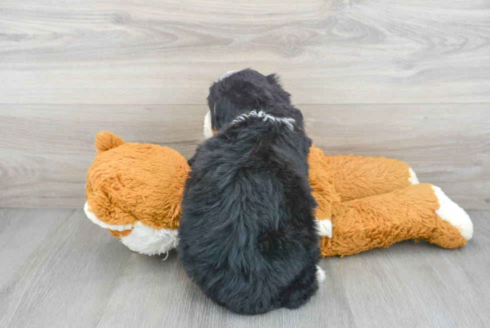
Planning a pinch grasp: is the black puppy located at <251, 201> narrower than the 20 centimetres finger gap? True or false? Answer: true
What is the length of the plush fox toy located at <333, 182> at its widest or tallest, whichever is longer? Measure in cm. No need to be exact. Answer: 54
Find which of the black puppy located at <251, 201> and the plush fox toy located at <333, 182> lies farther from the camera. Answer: plush fox toy
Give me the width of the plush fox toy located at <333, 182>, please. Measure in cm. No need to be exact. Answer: 15
